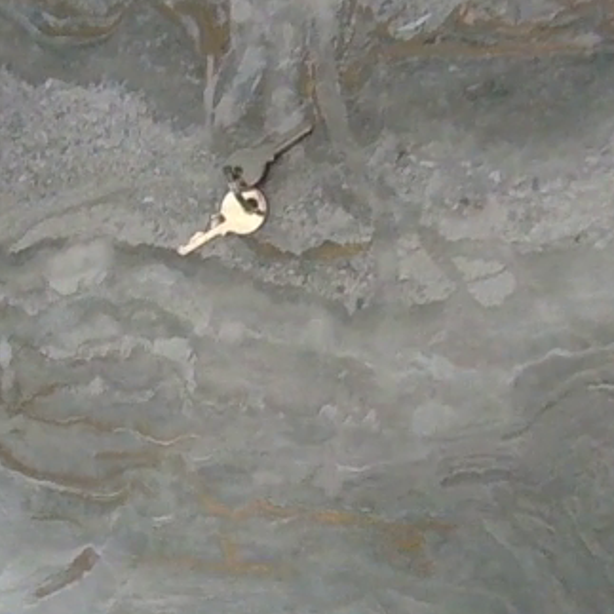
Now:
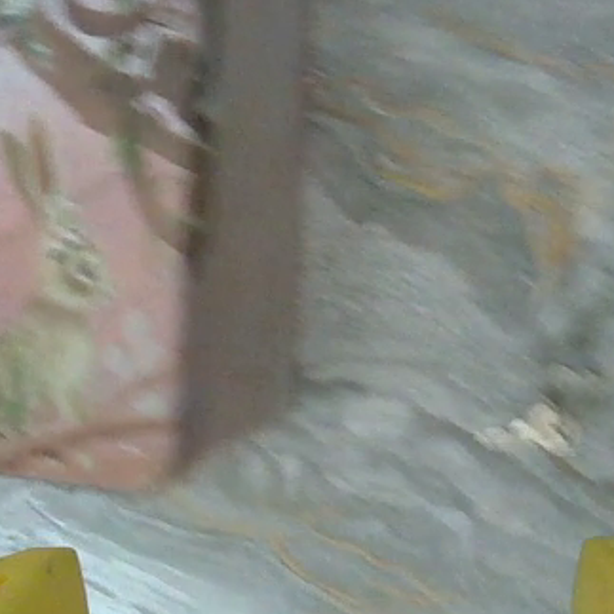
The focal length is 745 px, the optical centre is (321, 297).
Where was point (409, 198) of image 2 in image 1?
[77, 44]
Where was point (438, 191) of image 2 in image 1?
[101, 28]
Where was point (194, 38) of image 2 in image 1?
out of view
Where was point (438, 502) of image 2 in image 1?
[152, 335]
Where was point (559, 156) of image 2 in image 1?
out of view
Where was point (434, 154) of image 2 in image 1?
out of view
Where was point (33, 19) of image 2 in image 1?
out of view
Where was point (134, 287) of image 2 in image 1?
out of view
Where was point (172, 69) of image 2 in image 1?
out of view
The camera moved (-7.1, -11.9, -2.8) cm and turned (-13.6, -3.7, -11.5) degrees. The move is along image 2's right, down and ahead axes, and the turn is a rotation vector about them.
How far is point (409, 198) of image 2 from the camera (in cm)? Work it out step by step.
Same point in image 1: (77, 44)
Lens distortion: small
Without the rotation = (77, 44) rotated by (13.6, 3.7, 11.5) degrees = (182, -213)
Parallax in y = -213 - 198 = -411 px
Pixels from centre = -213 - 297 = -510 px
Depth = (focal length · move down - pixels from centre · move ahead) / parallax = (745 · (-11.9) - (-510) · (-2.8)) / (-411) = (-8865.5 - 1428) / (-411) = -10293.5 / (-411) = 25.0 cm
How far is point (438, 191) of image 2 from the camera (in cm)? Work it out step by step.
Same point in image 1: (101, 28)
Lens distortion: small
Without the rotation = (101, 28) rotated by (13.6, 3.7, 11.5) degrees = (210, -228)
Parallax in y = -228 - 191 = -419 px
Pixels from centre = -228 - 297 = -525 px
Depth = (focal length · move down - pixels from centre · move ahead) / parallax = (745 · (-11.9) - (-525) · (-2.8)) / (-419) = (-8865.5 - 1470) / (-419) = -10335.5 / (-419) = 24.7 cm
